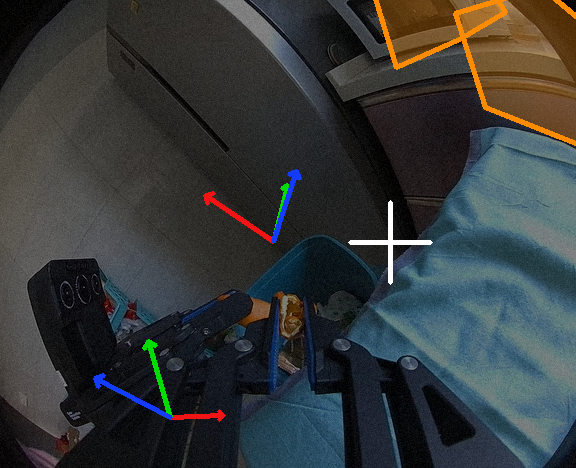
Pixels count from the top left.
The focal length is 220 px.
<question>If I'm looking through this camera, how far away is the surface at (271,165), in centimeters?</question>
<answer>67.6</answer>
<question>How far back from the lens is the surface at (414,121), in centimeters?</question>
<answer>35.8</answer>
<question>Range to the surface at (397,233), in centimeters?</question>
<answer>67.8</answer>
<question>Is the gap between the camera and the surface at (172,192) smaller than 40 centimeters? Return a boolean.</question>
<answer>false</answer>
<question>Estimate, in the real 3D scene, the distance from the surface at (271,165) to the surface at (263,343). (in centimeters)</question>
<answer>66.9</answer>
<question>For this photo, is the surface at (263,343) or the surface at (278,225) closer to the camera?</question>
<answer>surface at (263,343)</answer>
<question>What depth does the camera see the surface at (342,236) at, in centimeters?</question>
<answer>80.0</answer>
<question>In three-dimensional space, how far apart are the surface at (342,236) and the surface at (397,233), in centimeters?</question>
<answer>20.8</answer>
